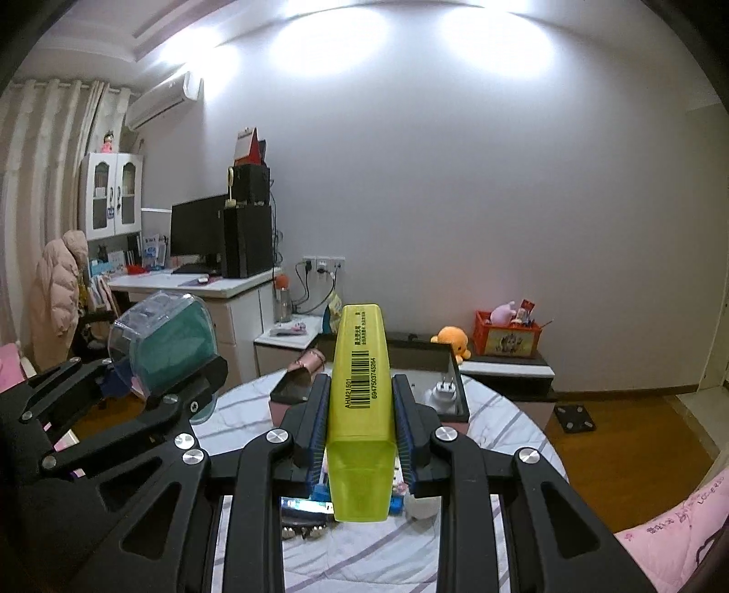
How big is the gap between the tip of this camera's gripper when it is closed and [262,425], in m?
0.314

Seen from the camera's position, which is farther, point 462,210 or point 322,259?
point 322,259

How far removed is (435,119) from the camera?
3.770 ft

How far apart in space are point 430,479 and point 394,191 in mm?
1424

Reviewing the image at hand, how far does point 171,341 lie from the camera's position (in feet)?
0.323

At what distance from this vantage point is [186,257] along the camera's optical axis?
1.653 m

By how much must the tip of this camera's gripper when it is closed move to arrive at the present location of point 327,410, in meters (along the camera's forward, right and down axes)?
(-0.033, -0.012, -0.002)

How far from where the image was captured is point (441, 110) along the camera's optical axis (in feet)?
3.690

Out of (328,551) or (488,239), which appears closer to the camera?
(328,551)

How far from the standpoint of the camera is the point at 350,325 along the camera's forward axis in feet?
0.424

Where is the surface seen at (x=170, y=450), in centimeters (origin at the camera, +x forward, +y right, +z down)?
(6.4, -5.7, 4.2)

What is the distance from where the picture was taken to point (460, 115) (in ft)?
3.648

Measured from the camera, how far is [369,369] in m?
0.109

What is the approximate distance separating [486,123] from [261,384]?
59.51 inches

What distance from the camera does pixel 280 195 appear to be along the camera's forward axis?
1448 millimetres

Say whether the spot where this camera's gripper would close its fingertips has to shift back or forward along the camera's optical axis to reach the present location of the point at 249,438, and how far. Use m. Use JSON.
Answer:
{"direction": "forward", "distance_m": 0.216}

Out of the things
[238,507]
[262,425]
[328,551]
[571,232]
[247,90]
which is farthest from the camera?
[247,90]

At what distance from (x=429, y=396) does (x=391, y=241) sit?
3.642ft

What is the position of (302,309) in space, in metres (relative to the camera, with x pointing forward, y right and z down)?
(1.606, -0.324, -0.018)

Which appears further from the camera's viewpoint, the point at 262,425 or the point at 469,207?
the point at 469,207

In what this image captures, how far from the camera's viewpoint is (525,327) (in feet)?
3.898

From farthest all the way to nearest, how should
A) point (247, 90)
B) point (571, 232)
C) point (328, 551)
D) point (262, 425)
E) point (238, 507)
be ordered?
point (247, 90), point (571, 232), point (262, 425), point (328, 551), point (238, 507)

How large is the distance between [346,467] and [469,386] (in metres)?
0.452

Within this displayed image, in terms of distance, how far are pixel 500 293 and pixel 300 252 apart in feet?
3.654

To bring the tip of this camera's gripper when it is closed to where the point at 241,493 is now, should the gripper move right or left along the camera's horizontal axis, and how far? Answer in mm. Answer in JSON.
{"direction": "left", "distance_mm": 28}

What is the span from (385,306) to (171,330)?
1430mm

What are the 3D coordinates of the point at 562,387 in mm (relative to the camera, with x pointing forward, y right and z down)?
(1402, 1298, 470)
